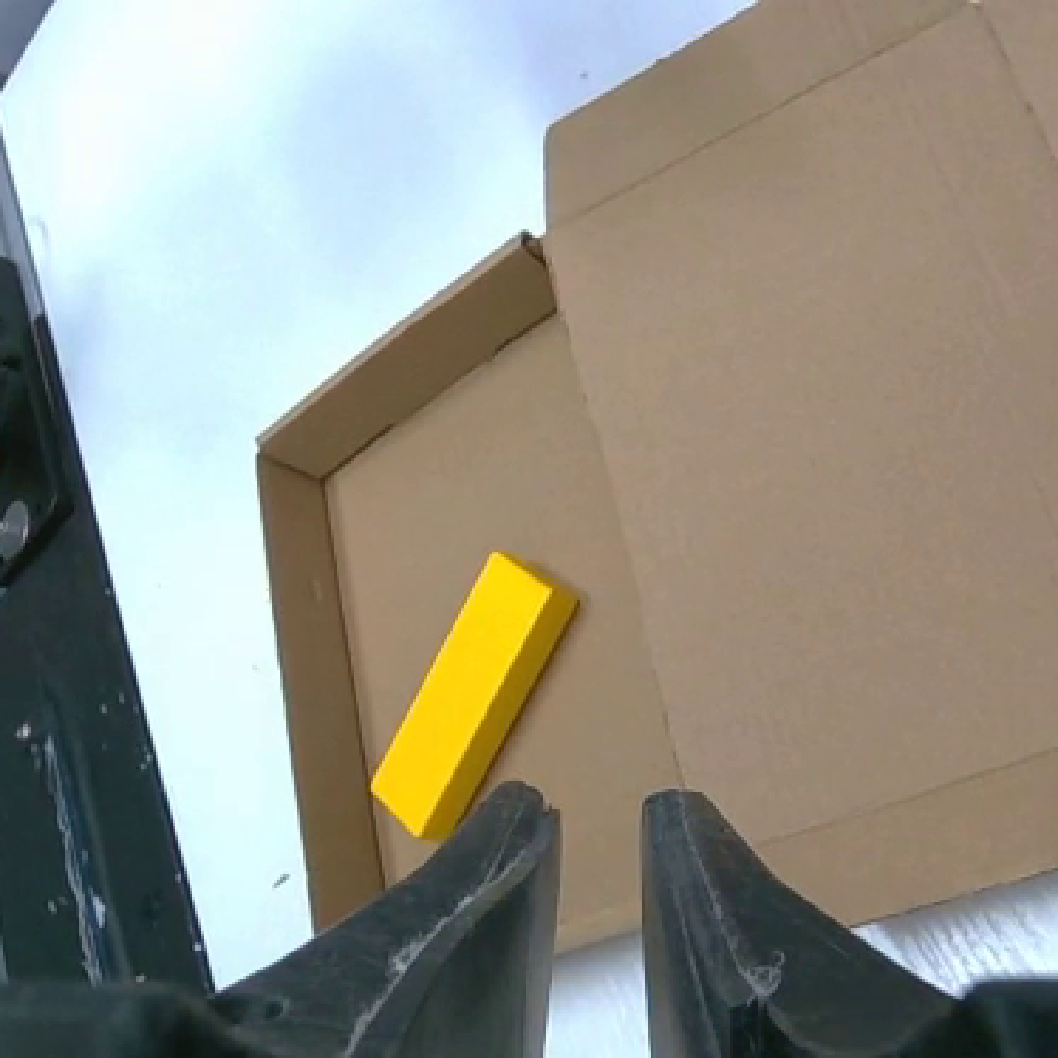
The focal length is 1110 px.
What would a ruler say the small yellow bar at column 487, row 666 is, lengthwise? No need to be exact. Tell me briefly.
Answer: Approximately 9 centimetres.
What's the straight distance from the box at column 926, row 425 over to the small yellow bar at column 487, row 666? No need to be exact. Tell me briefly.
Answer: It's about 14 centimetres.
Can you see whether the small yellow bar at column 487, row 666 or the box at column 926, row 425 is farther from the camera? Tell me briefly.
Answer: My answer is the small yellow bar.
